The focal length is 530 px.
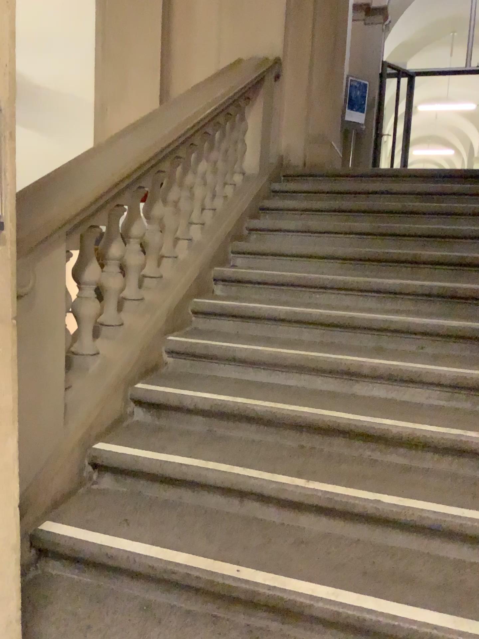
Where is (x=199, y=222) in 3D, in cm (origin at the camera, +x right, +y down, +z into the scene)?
(-25, -59, 326)

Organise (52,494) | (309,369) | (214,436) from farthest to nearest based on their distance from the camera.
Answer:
(309,369), (214,436), (52,494)

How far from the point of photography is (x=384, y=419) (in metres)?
2.06

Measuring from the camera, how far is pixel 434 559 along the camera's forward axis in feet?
5.46

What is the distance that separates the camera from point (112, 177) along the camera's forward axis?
2.10m

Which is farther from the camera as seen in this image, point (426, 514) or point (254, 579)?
point (426, 514)

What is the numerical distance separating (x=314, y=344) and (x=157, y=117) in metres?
1.48

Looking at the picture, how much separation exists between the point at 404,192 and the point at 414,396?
83.9 inches

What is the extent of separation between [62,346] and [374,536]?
4.08 feet

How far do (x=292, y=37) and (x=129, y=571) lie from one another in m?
4.27

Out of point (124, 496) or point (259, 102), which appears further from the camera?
point (259, 102)

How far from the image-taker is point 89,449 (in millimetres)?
2021

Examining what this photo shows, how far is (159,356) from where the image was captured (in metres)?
2.58

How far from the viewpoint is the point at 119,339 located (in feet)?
7.84

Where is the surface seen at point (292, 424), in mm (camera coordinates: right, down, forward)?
(208, 431, 2148)

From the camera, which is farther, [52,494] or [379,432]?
[379,432]

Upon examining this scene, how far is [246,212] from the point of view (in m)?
3.90

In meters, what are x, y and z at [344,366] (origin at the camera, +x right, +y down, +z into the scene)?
(0.47, 0.22, 2.40)

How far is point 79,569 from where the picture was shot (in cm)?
175

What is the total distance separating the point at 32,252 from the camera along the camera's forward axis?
172 centimetres

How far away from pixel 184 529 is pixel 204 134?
89.2 inches

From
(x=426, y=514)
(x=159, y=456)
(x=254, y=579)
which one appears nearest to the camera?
(x=254, y=579)

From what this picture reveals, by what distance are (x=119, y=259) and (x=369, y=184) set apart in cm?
239
